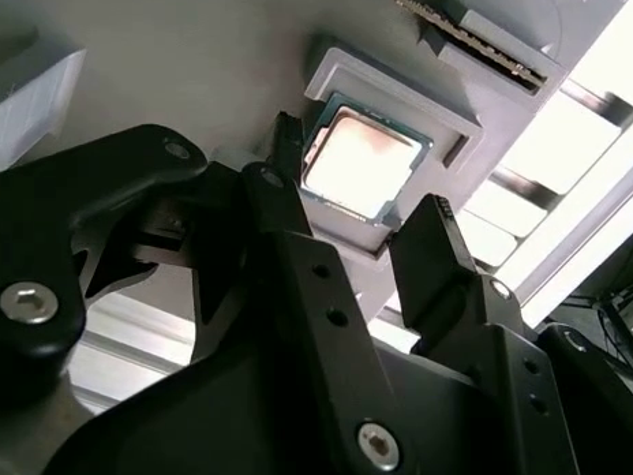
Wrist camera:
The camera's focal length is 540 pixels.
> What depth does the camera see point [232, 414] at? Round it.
0.07 m
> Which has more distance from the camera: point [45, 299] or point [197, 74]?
Point [197, 74]
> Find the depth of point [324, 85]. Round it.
0.16 m
